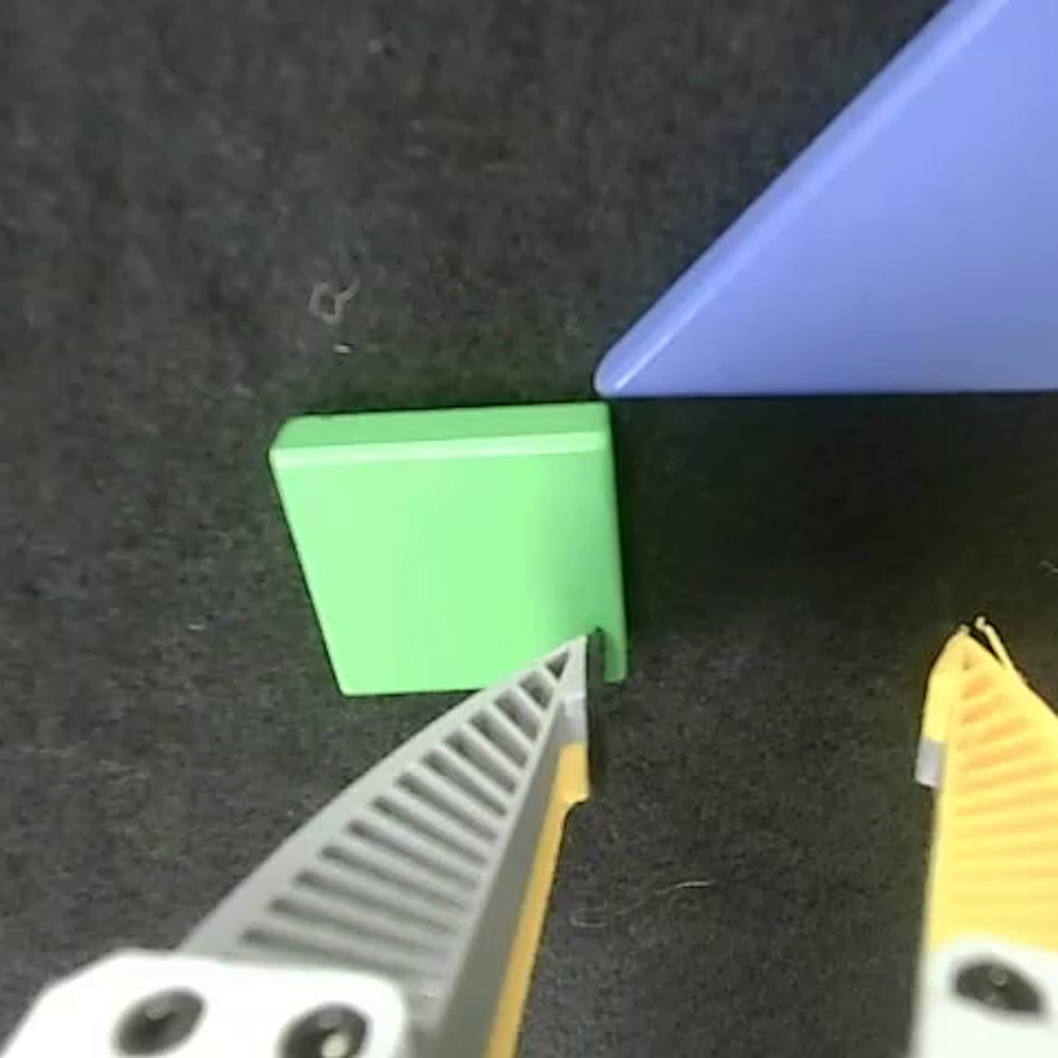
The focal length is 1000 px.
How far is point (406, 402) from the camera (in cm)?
11.0
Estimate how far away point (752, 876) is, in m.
0.154
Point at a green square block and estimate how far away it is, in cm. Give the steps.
Pixel: (457, 534)
Edges: (300, 559), (617, 536)
Span in pixels = √((617 − 300)² + (559 − 536)²) = 318 px
Physical span ≈ 3.5 cm
Distance from the camera = focal length × physical span / span in pixels = 1000 × 3.5 / 318 = 11.0 cm
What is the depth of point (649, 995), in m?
0.173
